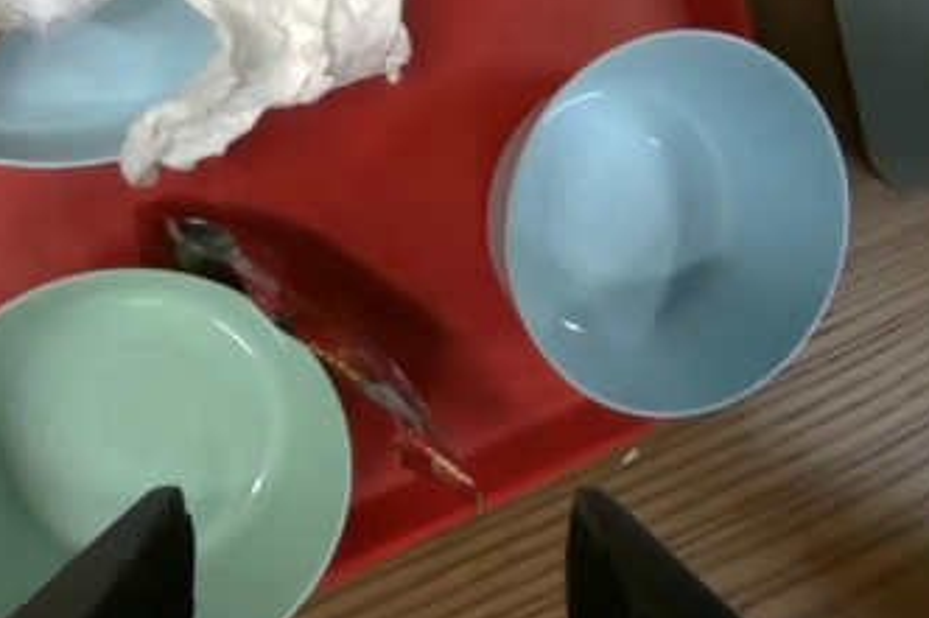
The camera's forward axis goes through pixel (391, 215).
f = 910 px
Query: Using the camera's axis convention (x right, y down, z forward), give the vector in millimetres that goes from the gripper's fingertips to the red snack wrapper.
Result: (-56, -26, 169)
